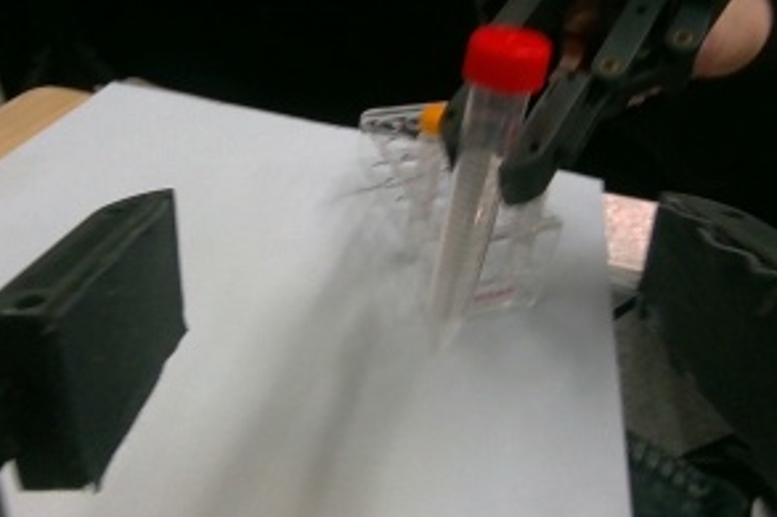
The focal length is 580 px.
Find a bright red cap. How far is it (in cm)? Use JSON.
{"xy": [507, 49], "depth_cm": 14.5}
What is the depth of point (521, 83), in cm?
14.7
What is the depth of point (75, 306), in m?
0.066
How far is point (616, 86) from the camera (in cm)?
17.3
